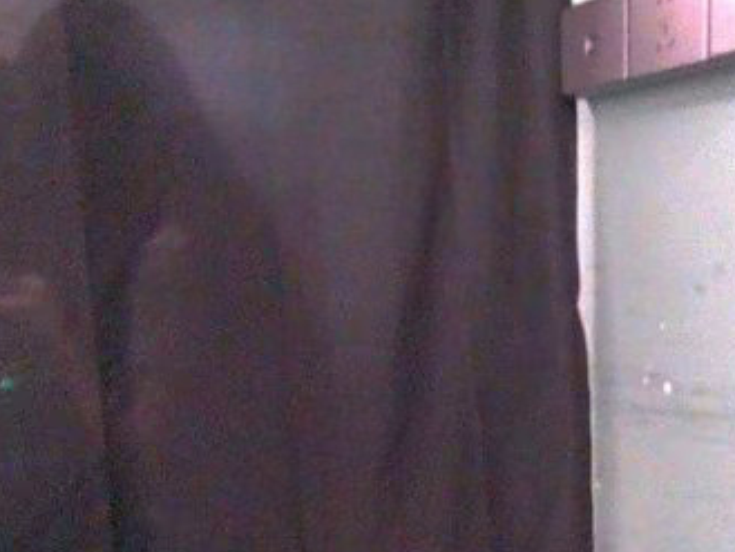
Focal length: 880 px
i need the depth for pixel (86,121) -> 81.5 centimetres.
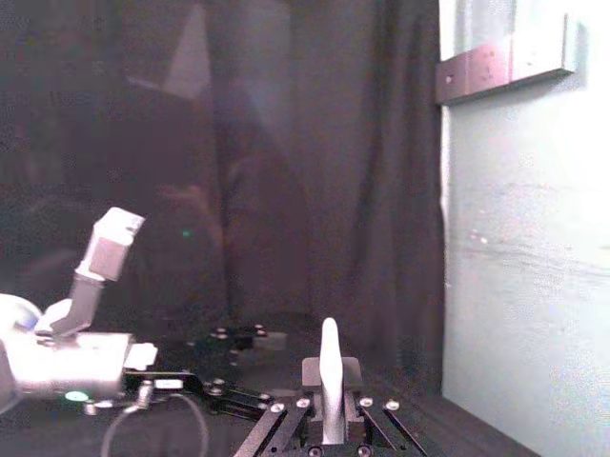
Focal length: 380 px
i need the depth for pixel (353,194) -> 85.9 centimetres.
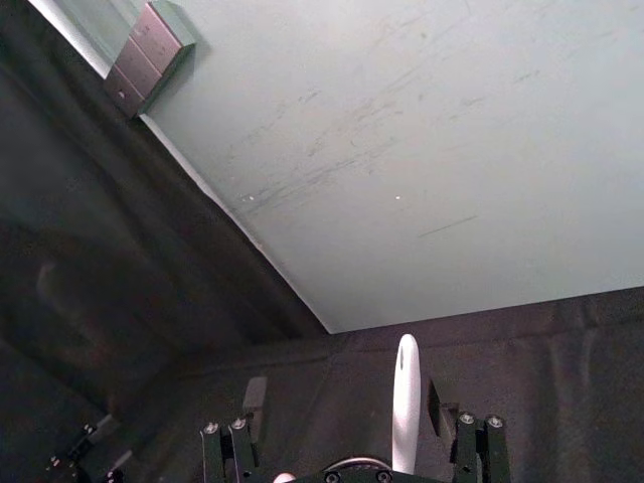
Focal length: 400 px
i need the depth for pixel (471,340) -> 38.8 centimetres.
